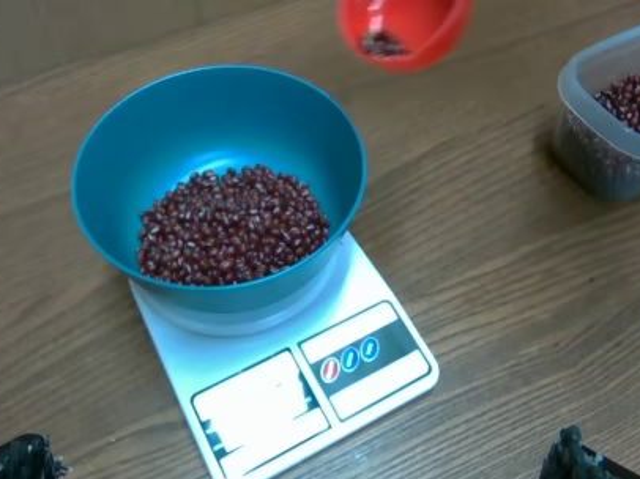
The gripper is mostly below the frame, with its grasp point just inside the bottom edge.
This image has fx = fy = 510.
Advance the TCP 10 centimetres along its approach direction: would it remain short of the blue-marked buttons at (349, 361)?
[A] Yes
[B] No
[A]
Estimate how far the blue-marked buttons at (349, 361) sits to the left or right of the gripper tips.
[A] right by 3 centimetres
[B] left by 3 centimetres
[A]
